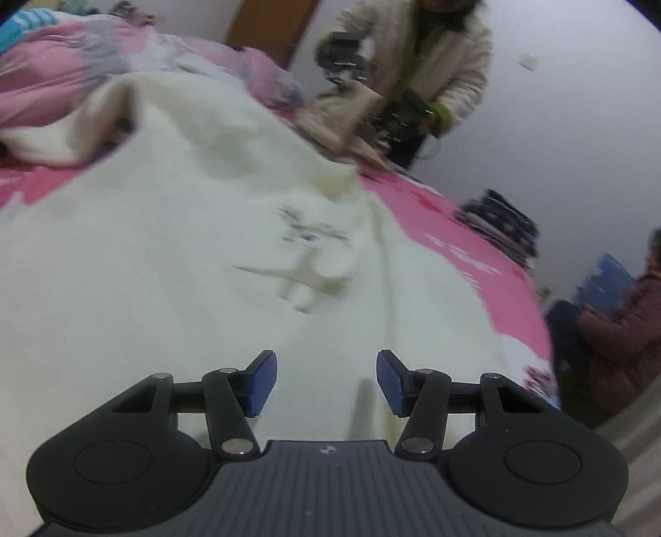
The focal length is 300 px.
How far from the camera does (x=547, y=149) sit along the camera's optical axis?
1238 millimetres

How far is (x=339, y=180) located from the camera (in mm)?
437

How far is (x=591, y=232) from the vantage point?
122.4 cm

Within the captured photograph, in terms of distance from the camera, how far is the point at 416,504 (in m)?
0.041

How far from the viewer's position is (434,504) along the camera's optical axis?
0.040 m

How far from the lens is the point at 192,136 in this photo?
0.315 meters

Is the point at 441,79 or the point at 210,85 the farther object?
the point at 441,79

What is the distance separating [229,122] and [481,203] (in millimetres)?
699

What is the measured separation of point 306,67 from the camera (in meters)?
1.800

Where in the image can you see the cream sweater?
[165,256]

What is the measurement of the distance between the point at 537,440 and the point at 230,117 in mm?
427

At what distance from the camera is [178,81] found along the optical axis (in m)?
0.306

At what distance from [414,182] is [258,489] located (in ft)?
3.322

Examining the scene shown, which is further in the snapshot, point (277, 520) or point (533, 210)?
point (533, 210)

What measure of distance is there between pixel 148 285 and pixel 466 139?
173.8 cm

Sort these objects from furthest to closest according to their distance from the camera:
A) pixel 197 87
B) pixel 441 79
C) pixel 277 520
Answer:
pixel 441 79 > pixel 197 87 > pixel 277 520

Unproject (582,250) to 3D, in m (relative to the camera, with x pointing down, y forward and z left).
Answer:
(-0.172, 1.283, -1.393)

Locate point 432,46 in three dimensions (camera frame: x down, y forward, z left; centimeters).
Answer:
(-70.7, 69.0, -30.7)
